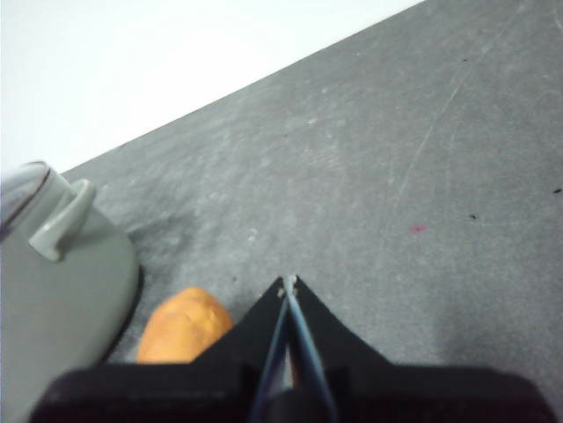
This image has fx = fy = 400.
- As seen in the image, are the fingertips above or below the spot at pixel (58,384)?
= Above.
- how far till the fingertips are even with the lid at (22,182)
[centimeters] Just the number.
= 25.7
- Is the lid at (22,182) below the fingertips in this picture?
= No.
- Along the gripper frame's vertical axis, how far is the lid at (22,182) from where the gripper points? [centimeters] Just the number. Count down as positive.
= 4.3
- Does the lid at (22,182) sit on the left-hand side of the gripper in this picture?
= Yes.
